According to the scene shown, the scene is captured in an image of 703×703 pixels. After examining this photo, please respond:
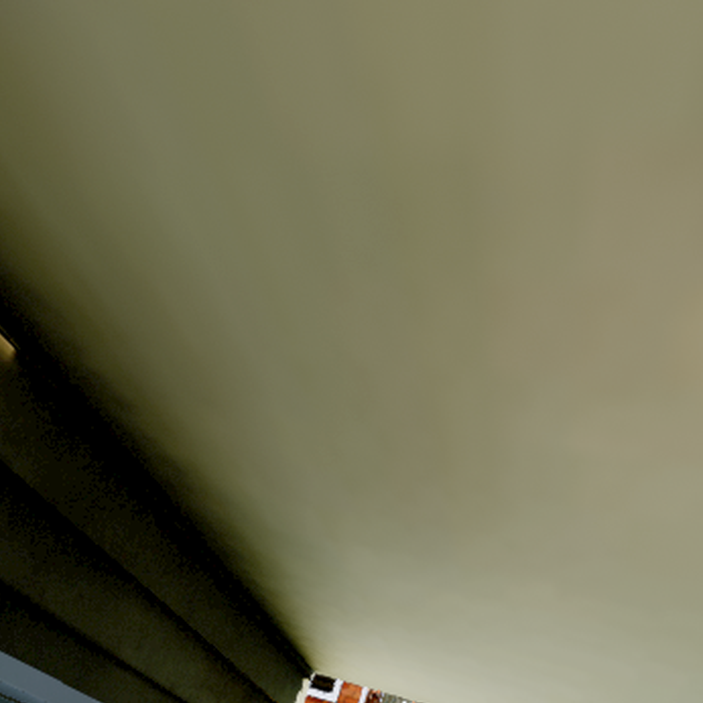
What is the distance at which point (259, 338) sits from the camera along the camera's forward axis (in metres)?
1.38

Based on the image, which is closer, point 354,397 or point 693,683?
point 354,397

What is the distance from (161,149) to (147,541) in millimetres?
1501

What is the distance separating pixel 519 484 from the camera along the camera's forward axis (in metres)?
1.49

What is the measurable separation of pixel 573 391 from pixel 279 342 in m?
0.58

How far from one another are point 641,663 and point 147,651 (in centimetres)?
170

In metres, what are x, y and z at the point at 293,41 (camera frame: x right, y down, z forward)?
(-0.08, -0.38, 0.91)

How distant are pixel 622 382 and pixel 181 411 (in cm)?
108

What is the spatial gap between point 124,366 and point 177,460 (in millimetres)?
441

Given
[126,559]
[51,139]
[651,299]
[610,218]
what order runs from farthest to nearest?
[126,559] → [51,139] → [651,299] → [610,218]

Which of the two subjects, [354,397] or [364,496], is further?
[364,496]

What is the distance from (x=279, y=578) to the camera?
2512 mm

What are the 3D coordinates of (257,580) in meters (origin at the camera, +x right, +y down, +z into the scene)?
(-0.40, 0.98, 2.62)

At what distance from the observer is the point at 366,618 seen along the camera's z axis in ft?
8.42

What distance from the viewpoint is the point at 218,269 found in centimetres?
126

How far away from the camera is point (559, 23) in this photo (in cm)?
80

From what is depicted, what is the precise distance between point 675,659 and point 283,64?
2.00 m

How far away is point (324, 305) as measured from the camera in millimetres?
1248

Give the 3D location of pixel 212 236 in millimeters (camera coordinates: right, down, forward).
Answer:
(-253, -195, 1202)

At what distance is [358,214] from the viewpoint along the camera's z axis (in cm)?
107

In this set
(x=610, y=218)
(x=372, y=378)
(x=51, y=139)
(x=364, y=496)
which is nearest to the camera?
(x=610, y=218)

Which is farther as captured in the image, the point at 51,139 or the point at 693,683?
the point at 693,683

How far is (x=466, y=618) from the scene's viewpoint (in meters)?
2.23
